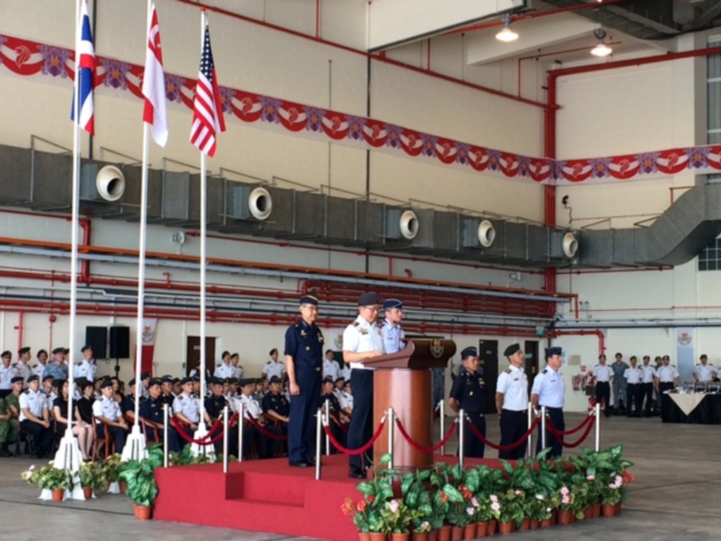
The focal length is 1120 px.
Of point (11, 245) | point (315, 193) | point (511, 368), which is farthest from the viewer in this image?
point (315, 193)

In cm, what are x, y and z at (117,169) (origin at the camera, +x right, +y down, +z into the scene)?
(-440, -183, 2026)

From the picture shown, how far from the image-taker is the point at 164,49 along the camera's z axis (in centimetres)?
2260

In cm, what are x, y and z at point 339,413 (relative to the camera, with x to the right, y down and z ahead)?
(-35, 235, 1844)

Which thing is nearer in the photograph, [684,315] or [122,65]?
[122,65]

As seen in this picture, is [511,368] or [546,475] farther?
[511,368]

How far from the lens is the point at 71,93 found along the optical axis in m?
21.1

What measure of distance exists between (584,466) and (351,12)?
17.9 m

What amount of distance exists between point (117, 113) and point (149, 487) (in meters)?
12.2

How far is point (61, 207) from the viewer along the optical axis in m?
20.1

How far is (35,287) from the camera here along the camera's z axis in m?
20.5

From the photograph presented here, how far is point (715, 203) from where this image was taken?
28.4m

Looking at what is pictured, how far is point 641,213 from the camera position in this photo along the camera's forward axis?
3137 centimetres

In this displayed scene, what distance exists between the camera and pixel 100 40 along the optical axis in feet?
70.1

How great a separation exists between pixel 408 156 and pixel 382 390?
18691 millimetres

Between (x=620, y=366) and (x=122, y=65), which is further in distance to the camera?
(x=620, y=366)

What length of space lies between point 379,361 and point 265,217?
535 inches

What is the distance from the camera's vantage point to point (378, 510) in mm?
9032

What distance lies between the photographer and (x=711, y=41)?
30.5 meters

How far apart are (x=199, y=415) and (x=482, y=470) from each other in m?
7.95

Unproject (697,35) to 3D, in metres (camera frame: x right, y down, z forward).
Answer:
(9.18, -6.40, 30.52)

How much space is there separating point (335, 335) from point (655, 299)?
10342 mm

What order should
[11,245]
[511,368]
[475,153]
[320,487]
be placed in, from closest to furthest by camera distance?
1. [320,487]
2. [511,368]
3. [11,245]
4. [475,153]
